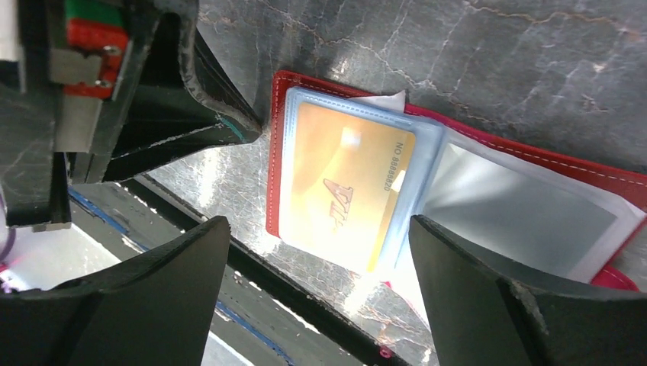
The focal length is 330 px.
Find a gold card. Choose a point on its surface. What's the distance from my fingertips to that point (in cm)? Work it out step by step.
Where the fingertips would meet: pixel (319, 222), depth ≈ 14.9 cm
Gold card: pixel (353, 150), depth ≈ 15.0 cm
Ahead = object depth - fingertip depth = 15.0 - 14.9 = 0.1 cm
Right of the fingertips ≈ 1.6 cm
Down from the fingertips ≈ -3.2 cm
Distance = √(ahead² + right² + down²) = √(0.1² + 1.6² + (-3.2)²) = 3.6 cm
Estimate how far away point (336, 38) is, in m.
0.141
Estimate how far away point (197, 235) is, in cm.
11.4
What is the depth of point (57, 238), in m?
0.412
